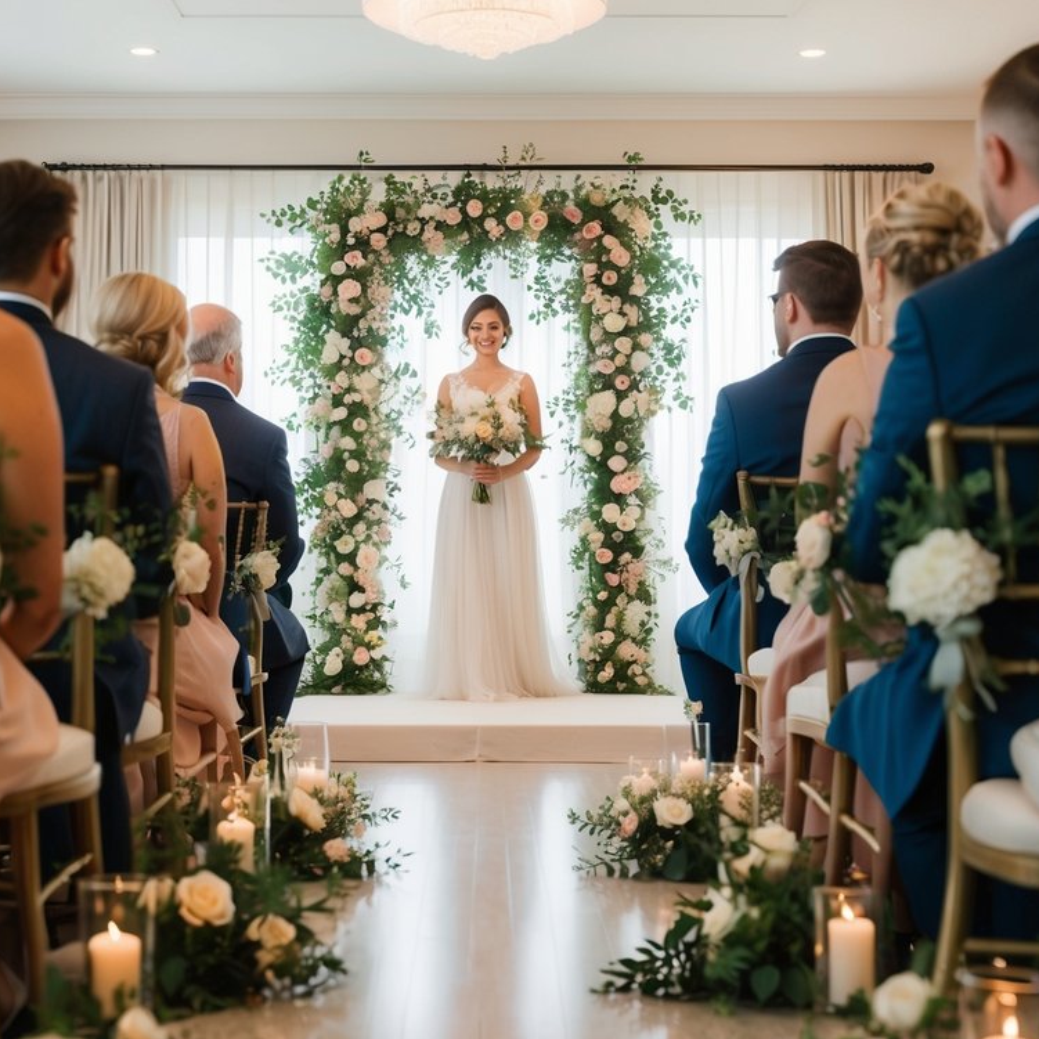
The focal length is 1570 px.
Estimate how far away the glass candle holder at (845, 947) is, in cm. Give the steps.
Edge pixels: (838, 886), (842, 1009)
Real size: about 21.9 cm
Size in pixels = sqrt((842 - 838)^2 + (1009 - 886)^2) = 123 px
Depth = focal length * real size / size in pixels = 1570 * 21.9 / 123 = 279.5 cm
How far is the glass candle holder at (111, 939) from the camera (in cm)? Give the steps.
Edge pixels: (103, 878), (116, 1016)
Real size: about 22.6 cm
Size in pixels = sqrt((116 - 103)^2 + (1016 - 878)^2) = 139 px
Depth = focal length * real size / size in pixels = 1570 * 22.6 / 139 = 255.3 cm
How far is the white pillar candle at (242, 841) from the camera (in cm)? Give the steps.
Edge pixels: (240, 815), (240, 868)
Real size: about 11.9 cm
Size in pixels = 868 - 815 = 53 px
Depth = focal length * real size / size in pixels = 1570 * 11.9 / 53 = 352.5 cm
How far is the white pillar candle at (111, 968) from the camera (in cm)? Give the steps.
Edge pixels: (109, 922), (116, 1010)
Real size: about 14.3 cm
Size in pixels = sqrt((116 - 109)^2 + (1010 - 922)^2) = 88 px
Depth = focal length * real size / size in pixels = 1570 * 14.3 / 88 = 255.1 cm
